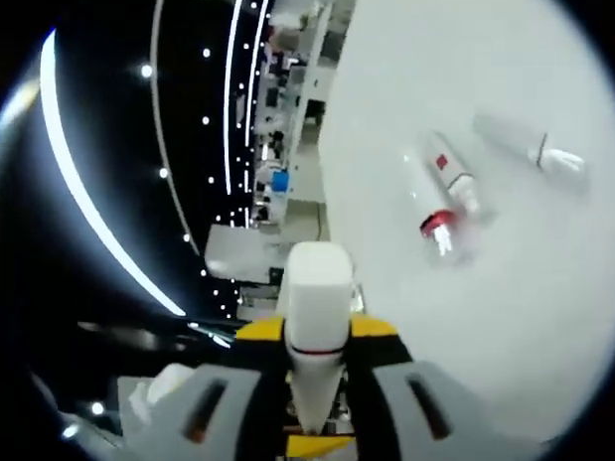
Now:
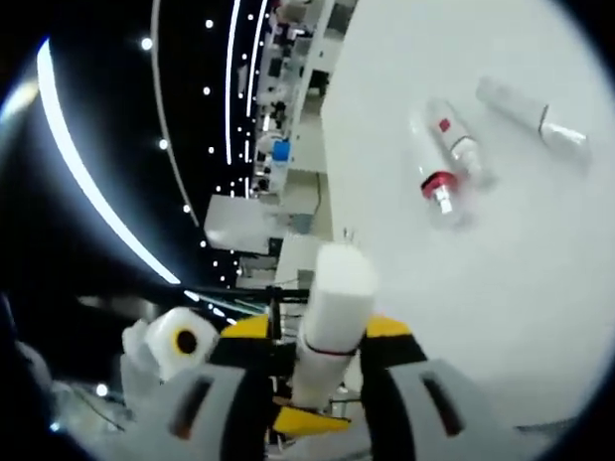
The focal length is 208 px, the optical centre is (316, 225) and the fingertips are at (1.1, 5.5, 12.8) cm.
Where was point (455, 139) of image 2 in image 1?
[453, 177]
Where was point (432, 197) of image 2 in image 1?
[431, 236]
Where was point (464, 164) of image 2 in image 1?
[462, 201]
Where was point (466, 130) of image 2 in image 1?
[463, 166]
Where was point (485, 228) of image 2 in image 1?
[484, 262]
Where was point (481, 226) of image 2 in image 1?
[480, 260]
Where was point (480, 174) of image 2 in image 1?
[478, 211]
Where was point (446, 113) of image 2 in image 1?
[443, 149]
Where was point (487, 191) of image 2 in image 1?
[486, 225]
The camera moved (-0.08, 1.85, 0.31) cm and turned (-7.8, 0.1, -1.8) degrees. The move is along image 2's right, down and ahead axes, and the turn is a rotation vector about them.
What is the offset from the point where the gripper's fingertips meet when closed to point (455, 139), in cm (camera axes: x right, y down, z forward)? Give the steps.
In image 1: (453, 177)
Lens distortion: too large to triangulate
Depth by eye ≈ 15.9 cm
Right of the camera ≈ 13.8 cm
Down from the camera ≈ -8.5 cm
Offset = (right, down, depth) − fingertips = (13.8, -8.5, 15.9) − (1.1, 5.5, 12.8) = (12.7, -14.0, 3.1) cm
Between the fingers? no
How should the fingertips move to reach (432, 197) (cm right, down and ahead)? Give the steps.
In image 1: (431, 236)
Lens distortion: too large to triangulate
Depth by eye ≈ 19.7 cm
Right of the camera ≈ 12.5 cm
Down from the camera ≈ -3.0 cm
Offset = (right, down, depth) − fingertips = (12.5, -3.0, 19.7) − (1.1, 5.5, 12.8) = (11.4, -8.5, 6.9) cm
Between the fingers? no
